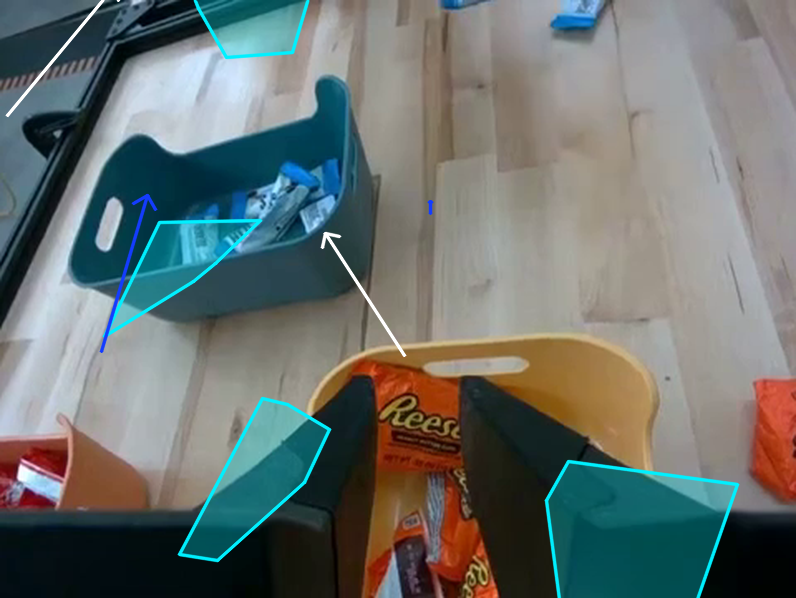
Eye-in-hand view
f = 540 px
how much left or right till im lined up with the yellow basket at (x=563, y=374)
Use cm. right 7.4 cm
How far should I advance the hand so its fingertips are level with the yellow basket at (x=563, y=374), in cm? 11.4 cm
